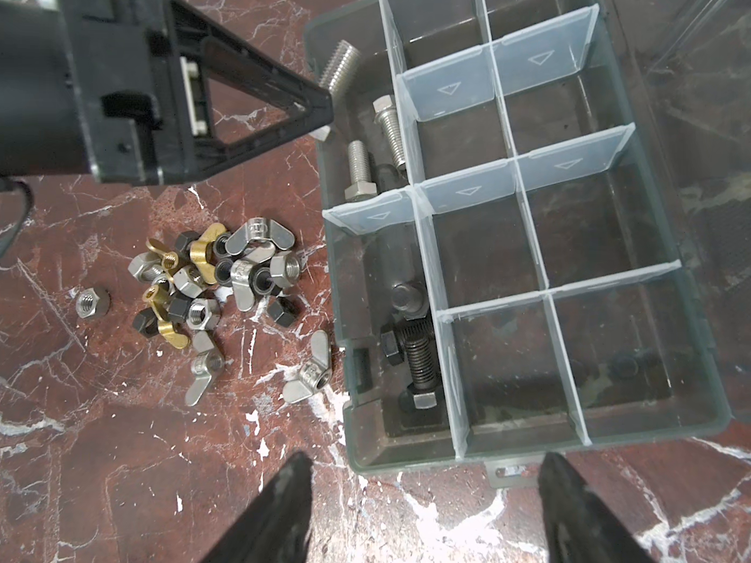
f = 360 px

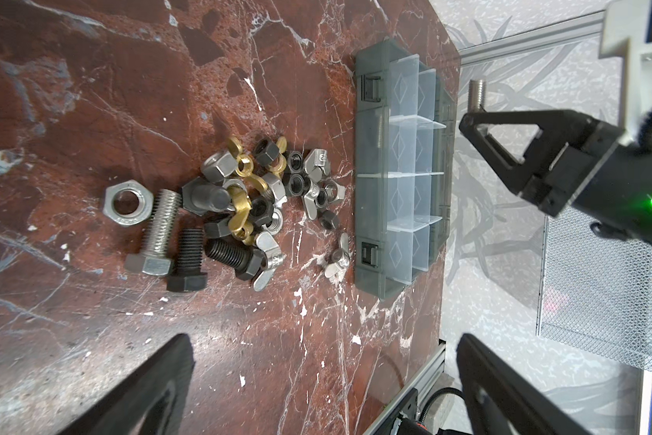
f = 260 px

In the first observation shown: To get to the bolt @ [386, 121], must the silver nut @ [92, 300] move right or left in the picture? right
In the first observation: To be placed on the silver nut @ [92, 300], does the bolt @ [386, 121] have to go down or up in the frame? down
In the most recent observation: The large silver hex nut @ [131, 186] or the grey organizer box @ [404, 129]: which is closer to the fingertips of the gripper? large silver hex nut
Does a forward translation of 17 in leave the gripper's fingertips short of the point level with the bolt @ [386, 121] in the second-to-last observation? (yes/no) no
